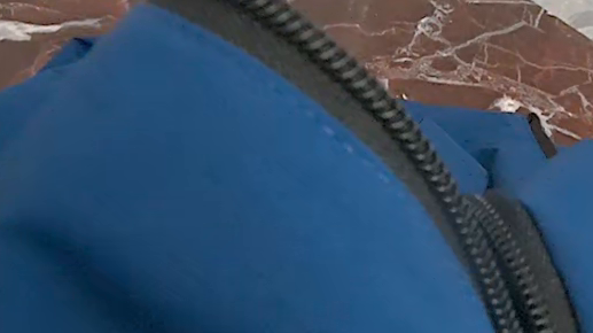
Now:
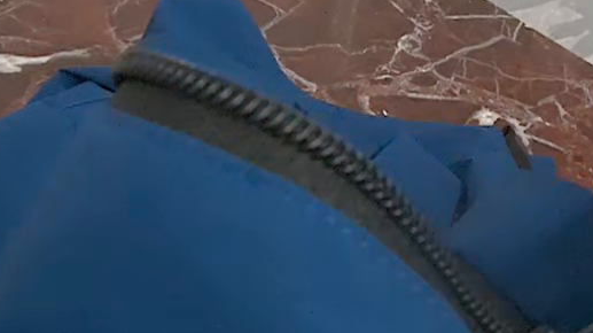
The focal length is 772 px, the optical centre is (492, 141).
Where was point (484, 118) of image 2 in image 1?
[506, 106]
